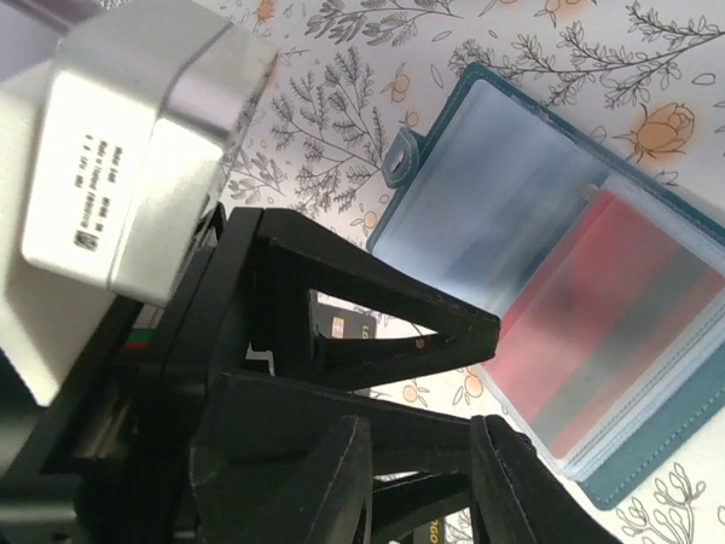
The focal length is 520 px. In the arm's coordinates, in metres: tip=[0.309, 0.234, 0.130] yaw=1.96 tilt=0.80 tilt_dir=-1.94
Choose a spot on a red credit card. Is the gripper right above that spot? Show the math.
Red credit card: at (619, 290)
Going straight down, the gripper lands at: (615, 372)
Gap right in the picture ≈ 0.002 m
Gap up in the picture ≈ 0.028 m
Picture right, in the arm's axes = (cos(yaw), sin(yaw)) = (cos(1.96), sin(1.96)) = (-0.379, 0.925)
Picture up, in the arm's axes = (-sin(yaw), cos(yaw)) = (-0.925, -0.379)
Move = gap right × picture right + gap up × picture up = 0.002 × (-0.379, 0.925) + 0.028 × (-0.925, -0.379) = (-0.027, -0.009) m
Target = tip + move = (0.309, 0.234) + (-0.027, -0.009) = (0.282, 0.225) m
Distance to move = √((-0.027)² + (-0.009)²) = 0.028 m
Lined up (within 0.02 m)? 0.028 ≥ 0.02, so no
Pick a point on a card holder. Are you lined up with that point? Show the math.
Card holder: at (650, 311)
Going straight down, the gripper lands at: (615, 372)
Gap right in the picture ≈ 0.012 m
Gap up in the picture ≈ 0.021 m
Picture right, in the arm's axes = (cos(yaw), sin(yaw)) = (cos(1.96), sin(1.96)) = (-0.379, 0.925)
Picture up, in the arm's axes = (-sin(yaw), cos(yaw)) = (-0.925, -0.379)
Move = gap right × picture right + gap up × picture up = 0.012 × (-0.379, 0.925) + 0.021 × (-0.925, -0.379) = (-0.024, 0.003) m
Target = tip + move = (0.309, 0.234) + (-0.024, 0.003) = (0.285, 0.237) m
Distance to move = √((-0.024)² + 0.003²) = 0.024 m
Lined up (within 0.02 m)? 0.024 ≥ 0.02, so no
